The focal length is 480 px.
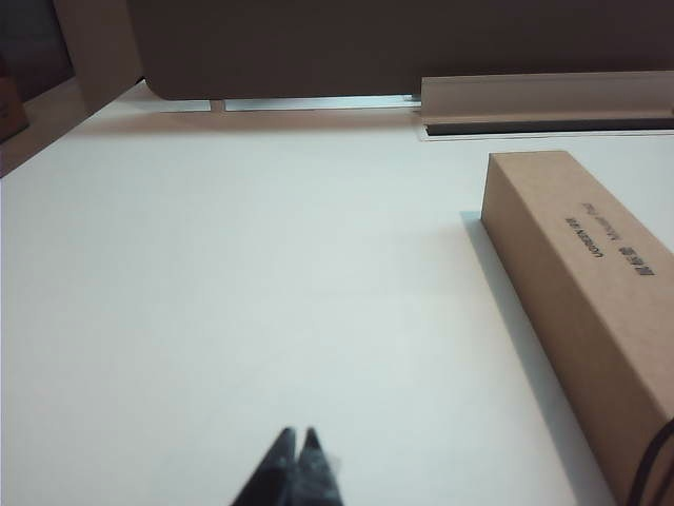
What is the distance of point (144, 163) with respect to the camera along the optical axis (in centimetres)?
60.2

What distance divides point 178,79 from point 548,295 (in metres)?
0.678

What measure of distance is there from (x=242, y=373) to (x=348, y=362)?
0.066 metres

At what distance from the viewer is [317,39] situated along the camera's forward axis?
71.5cm

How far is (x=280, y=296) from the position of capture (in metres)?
0.362

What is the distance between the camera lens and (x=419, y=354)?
30.7 centimetres

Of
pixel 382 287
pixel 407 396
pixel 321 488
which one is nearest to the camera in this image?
pixel 321 488

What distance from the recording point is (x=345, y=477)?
238 mm

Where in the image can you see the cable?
(645, 464)

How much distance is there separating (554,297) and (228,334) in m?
0.212

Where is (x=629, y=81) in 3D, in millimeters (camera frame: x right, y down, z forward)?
(415, -253, 704)

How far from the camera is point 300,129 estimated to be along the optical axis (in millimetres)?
700

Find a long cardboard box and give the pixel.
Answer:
[589,275]

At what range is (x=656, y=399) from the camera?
19.2 cm

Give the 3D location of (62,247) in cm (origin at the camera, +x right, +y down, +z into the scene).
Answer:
(-25.6, -0.6, 43.4)

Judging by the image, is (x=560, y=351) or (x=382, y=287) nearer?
(x=560, y=351)

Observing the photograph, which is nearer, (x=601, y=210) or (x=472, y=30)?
(x=601, y=210)

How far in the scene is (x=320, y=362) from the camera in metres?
0.304

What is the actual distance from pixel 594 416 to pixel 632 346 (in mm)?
49
